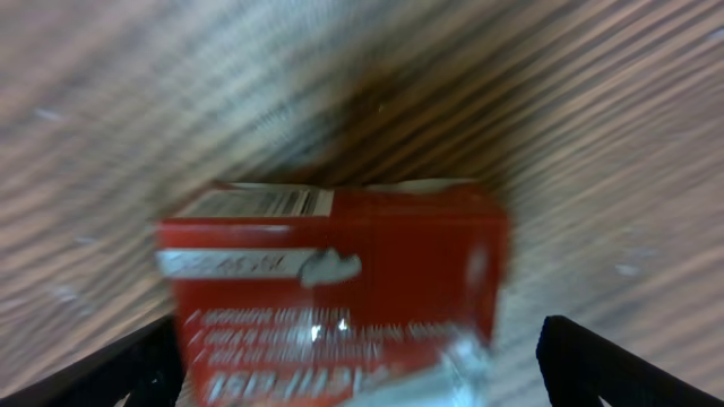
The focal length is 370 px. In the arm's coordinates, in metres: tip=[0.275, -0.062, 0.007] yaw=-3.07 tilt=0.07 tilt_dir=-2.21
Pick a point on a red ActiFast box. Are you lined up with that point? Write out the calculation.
Red ActiFast box: pixel (335, 282)
Spot straight below the gripper: (357, 336)
Error right in the picture: about -0.005 m
Error up in the picture: about 0.025 m
Picture right, in the arm's axes = (cos(yaw), sin(yaw)) = (cos(-3.07), sin(-3.07)) = (-0.997, -0.072)
Picture up, in the arm's axes = (-sin(yaw), cos(yaw)) = (0.072, -0.997)
Move = error right * picture right + error up * picture up = -0.005 * (-0.997, -0.072) + 0.025 * (0.072, -0.997) = (0.007, -0.025) m
Target = tip + move = (0.275, -0.062) + (0.007, -0.025) = (0.282, -0.087) m
Distance to move = sqrt(0.007^2 + (-0.025)^2) = 0.026 m
Lined up (within 0.02 m)? 0.026 >= 0.02, so no
